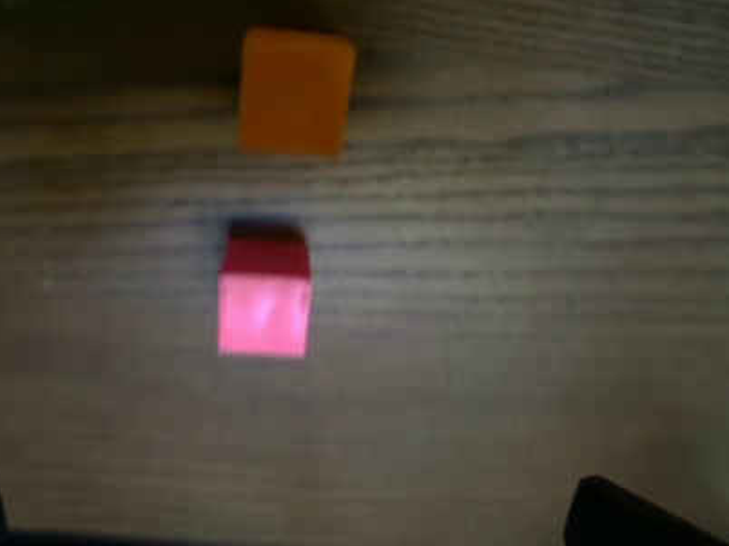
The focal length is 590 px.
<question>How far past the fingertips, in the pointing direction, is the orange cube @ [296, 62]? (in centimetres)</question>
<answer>~7.0 centimetres</answer>
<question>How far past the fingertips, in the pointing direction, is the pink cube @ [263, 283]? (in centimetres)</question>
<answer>~7.1 centimetres</answer>
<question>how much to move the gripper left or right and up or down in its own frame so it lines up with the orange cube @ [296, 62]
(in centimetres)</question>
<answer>Left: 0.1 centimetres; up: 6.2 centimetres</answer>
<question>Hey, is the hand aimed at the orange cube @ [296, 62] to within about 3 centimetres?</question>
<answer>No</answer>
